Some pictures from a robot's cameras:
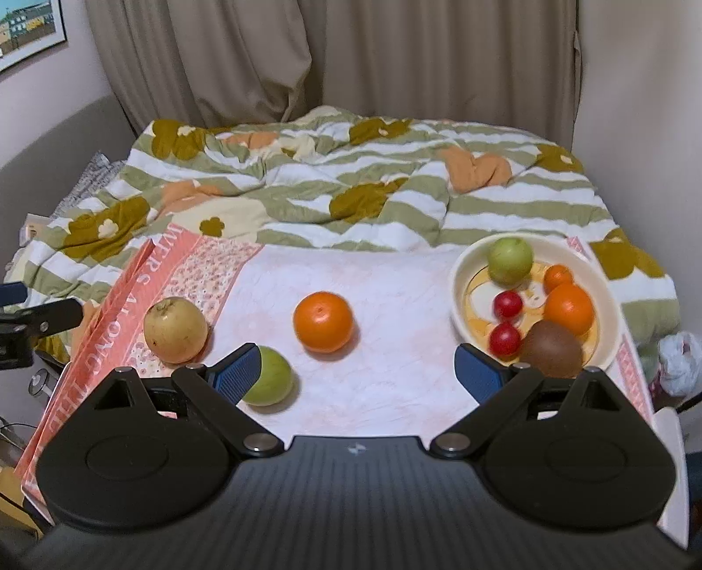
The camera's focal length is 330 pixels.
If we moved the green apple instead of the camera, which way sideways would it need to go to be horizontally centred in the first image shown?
left
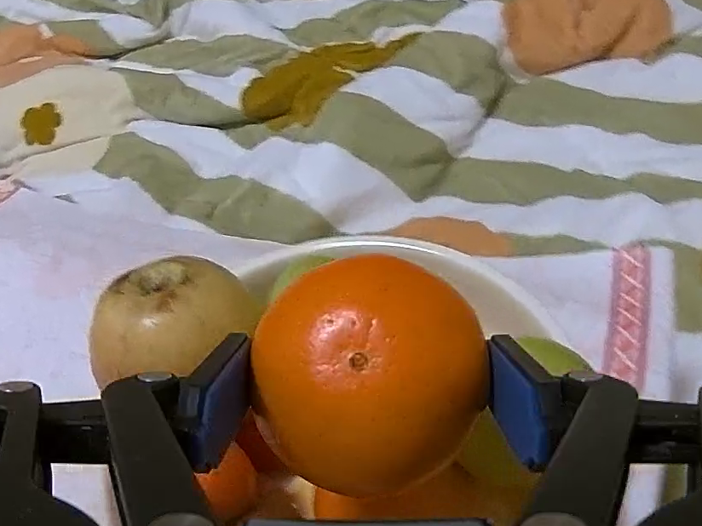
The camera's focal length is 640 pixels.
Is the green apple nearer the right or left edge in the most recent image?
right
